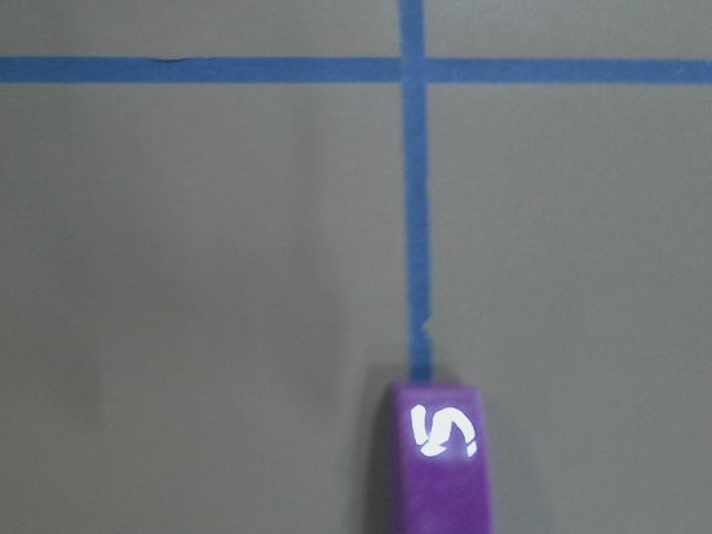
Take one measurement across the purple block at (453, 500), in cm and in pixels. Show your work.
True size ≈ 3.4 cm
Edge pixels: (395, 502), (489, 500)
Size in the image = √((489 - 395)² + (502 - 500)²) = 94 px
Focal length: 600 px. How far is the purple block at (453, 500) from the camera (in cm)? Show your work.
Distance from the camera = focal length · true size / size in the image = 600 · 3.4 / 94 = 21.7 cm
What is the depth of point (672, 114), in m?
0.246
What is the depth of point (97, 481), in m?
0.240
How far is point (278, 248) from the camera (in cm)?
24.0
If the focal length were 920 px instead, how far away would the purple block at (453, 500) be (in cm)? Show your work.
Distance from the camera = focal length · true size / size in the image = 920 · 3.4 / 94 = 33.3 cm
